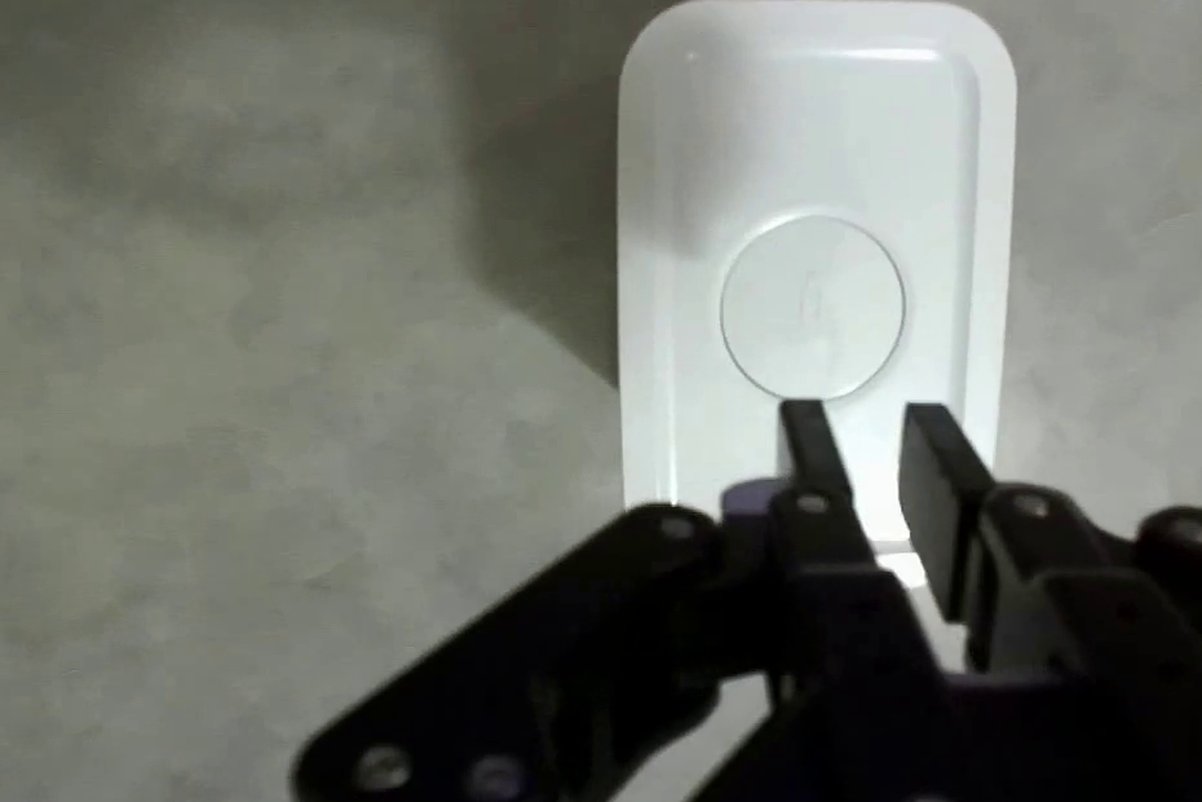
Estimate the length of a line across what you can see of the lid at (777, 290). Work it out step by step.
Real span ≈ 10.7 cm
Edges: (617, 285), (1007, 298)
Span in pixels = sqrt((1007 - 617)^2 + (298 - 285)^2) = 390 px
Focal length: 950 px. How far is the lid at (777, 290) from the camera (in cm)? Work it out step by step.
Distance = focal length * real span / span in pixels = 950 * 10.7 / 390 = 26.1 cm
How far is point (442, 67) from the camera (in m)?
0.39
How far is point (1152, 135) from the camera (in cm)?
42.2
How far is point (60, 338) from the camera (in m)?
0.40
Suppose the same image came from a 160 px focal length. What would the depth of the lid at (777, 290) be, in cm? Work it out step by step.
Distance = focal length * real span / span in pixels = 160 * 10.7 / 390 = 4.4 cm
